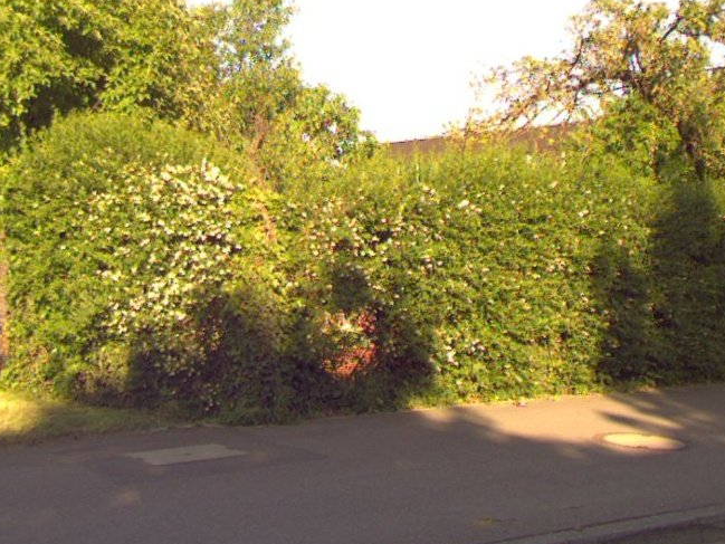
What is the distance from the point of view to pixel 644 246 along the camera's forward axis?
1140cm

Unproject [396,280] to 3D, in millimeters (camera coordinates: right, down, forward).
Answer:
(266, 70, 9739)

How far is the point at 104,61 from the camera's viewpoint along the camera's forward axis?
12898mm

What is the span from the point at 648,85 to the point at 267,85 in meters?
8.06

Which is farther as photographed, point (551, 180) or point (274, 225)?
point (551, 180)

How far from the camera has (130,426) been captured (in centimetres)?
855

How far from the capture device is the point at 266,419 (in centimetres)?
891

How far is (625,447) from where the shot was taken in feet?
25.6

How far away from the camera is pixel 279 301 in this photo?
9.25 meters

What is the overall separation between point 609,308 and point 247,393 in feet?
13.1

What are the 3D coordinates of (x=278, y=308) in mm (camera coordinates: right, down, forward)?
(-728, 294, 9287)

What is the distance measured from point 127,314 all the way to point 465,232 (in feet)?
10.3

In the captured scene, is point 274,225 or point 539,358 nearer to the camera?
point 274,225

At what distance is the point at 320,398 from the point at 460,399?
4.43ft

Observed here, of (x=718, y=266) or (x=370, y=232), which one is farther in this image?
(x=718, y=266)

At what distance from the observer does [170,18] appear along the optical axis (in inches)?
512

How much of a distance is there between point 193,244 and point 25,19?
4464 mm

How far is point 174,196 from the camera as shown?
907 centimetres

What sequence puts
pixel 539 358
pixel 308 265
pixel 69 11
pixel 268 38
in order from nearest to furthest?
1. pixel 308 265
2. pixel 539 358
3. pixel 69 11
4. pixel 268 38

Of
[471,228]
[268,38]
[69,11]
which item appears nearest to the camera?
[471,228]

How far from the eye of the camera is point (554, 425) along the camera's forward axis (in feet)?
28.6

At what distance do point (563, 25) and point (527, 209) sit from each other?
2180 mm

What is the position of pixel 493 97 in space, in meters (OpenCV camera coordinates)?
(1.35, -1.78, 11.83)
